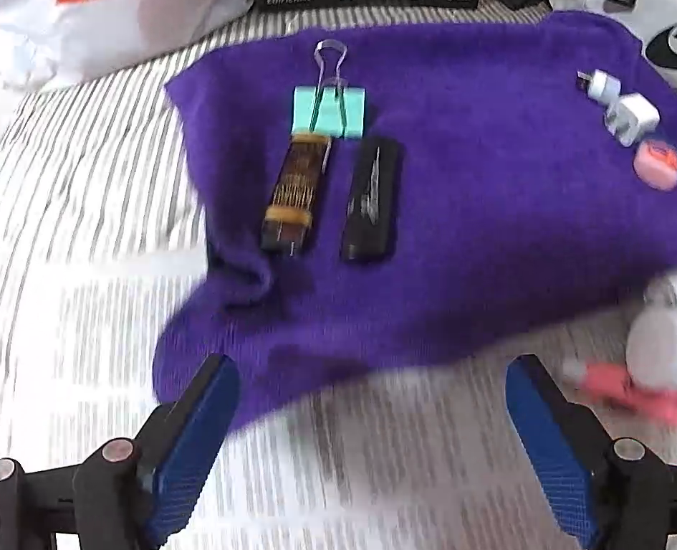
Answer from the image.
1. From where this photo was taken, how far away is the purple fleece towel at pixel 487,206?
Roughly 21.9 cm
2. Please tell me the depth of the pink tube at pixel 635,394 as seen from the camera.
Roughly 15.6 cm
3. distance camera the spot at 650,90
Roughly 25.6 cm
